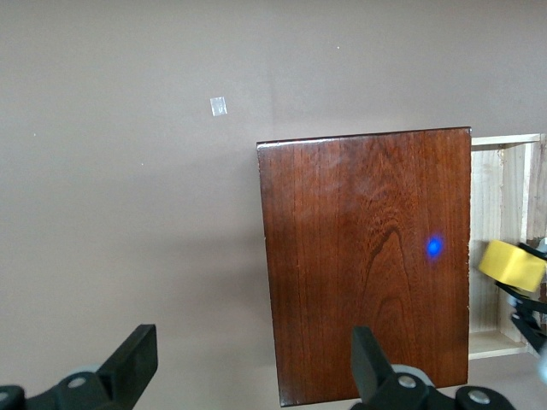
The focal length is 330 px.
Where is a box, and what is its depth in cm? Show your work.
Position in the image: (367, 257)
Endpoints: (268, 274), (468, 256)
Span in pixels = sqrt((468 - 268)^2 + (274 - 256)^2) = 201 px
Actual span: about 25.2 cm
Distance = focal length * actual span / span in pixels = 330 * 25.2 / 201 = 41.4 cm
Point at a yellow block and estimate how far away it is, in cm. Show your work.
Position in the image: (512, 266)
Endpoints: (505, 283), (520, 248)
Span in pixels = sqrt((520 - 505)^2 + (283 - 248)^2) = 38 px
Actual span: about 5.4 cm
Distance = focal length * actual span / span in pixels = 330 * 5.4 / 38 = 46.9 cm
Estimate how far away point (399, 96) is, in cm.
58.6
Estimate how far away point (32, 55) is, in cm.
53.7
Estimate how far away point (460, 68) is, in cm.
58.5
